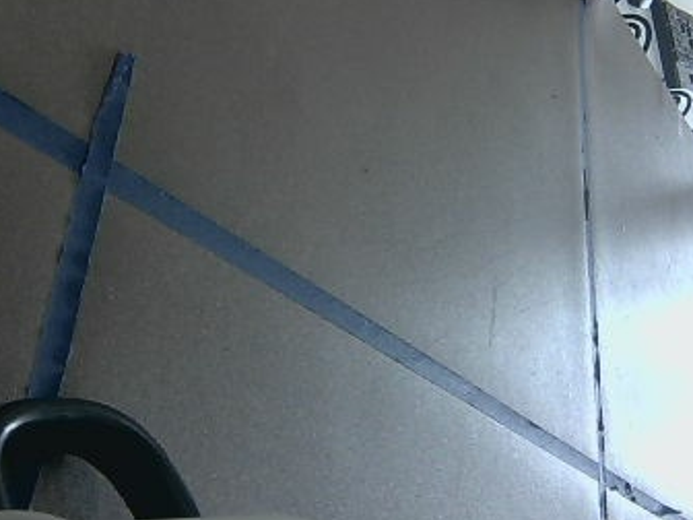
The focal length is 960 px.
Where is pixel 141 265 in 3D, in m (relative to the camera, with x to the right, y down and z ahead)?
(-0.058, 0.001, 0.270)

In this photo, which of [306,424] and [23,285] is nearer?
[23,285]

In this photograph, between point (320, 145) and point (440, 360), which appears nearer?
point (320, 145)

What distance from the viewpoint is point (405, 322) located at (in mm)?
392

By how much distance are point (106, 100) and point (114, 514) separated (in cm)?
11.2

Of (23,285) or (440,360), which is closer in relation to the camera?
(23,285)

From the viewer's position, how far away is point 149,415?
264 mm

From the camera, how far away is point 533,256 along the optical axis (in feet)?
1.722

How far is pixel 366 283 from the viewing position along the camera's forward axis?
372 millimetres

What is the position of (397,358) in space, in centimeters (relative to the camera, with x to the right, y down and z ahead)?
(2.0, 3.8, 38.4)

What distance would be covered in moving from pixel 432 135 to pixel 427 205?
0.037m

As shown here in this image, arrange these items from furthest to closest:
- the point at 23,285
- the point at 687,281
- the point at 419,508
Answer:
the point at 687,281 > the point at 419,508 > the point at 23,285

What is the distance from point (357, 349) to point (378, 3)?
6.20 inches

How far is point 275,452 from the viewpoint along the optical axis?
308 mm

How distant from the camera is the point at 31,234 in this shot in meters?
0.239

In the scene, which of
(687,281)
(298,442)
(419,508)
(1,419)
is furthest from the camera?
(687,281)

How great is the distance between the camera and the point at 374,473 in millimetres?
356

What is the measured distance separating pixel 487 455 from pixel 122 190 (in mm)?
236

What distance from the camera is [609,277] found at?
63.1cm

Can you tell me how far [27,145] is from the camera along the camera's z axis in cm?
24.2

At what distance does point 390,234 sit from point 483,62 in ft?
0.522

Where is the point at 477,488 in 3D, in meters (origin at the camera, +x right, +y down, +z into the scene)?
(0.056, 0.098, 0.425)
